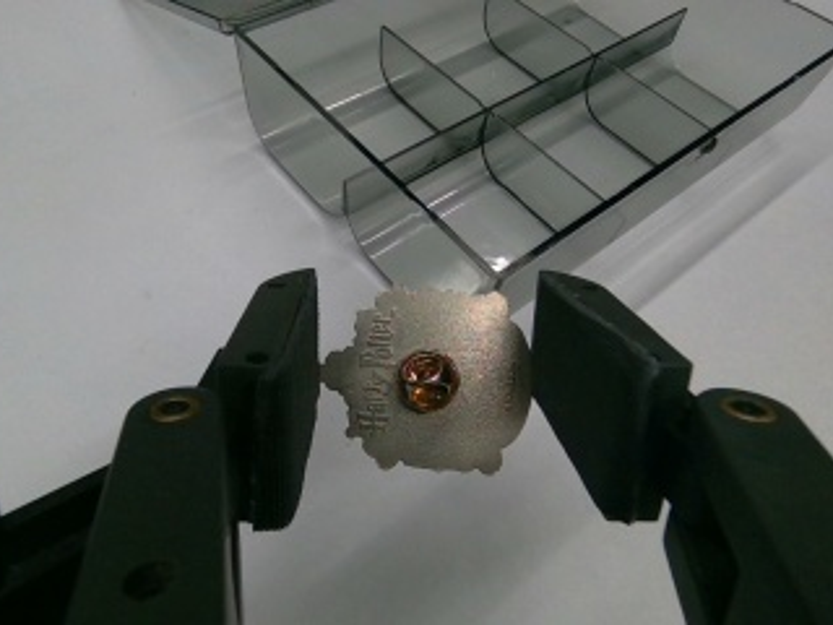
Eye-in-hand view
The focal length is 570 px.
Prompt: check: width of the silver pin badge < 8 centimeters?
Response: yes

